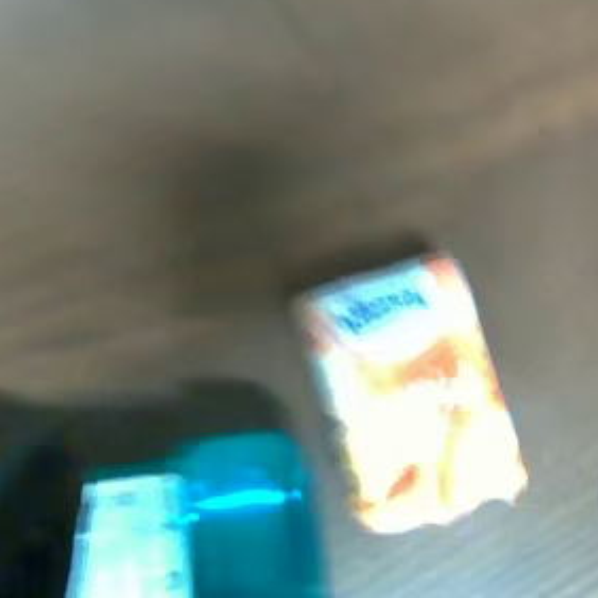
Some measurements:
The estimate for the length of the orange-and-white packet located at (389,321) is 0.077 m.
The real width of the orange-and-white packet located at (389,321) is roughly 0.049 m.
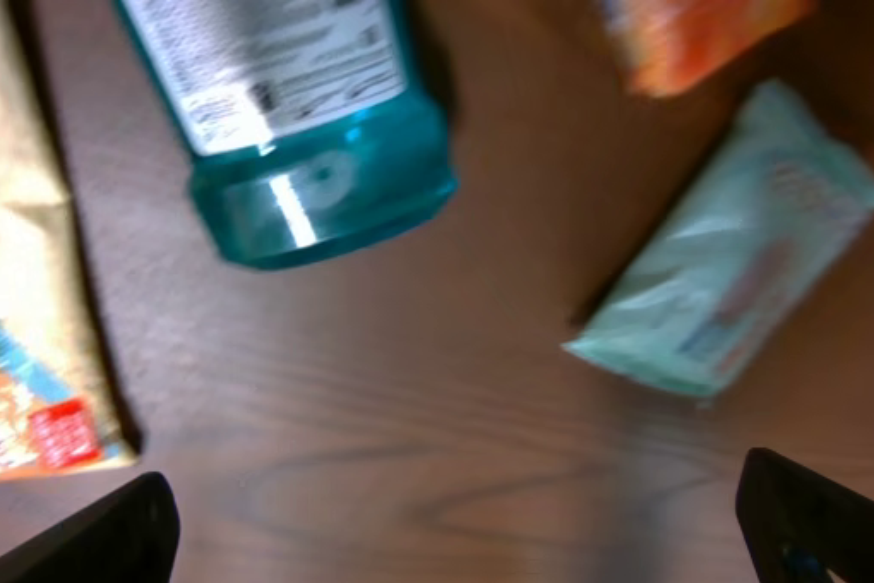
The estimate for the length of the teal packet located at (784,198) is 0.121 m.
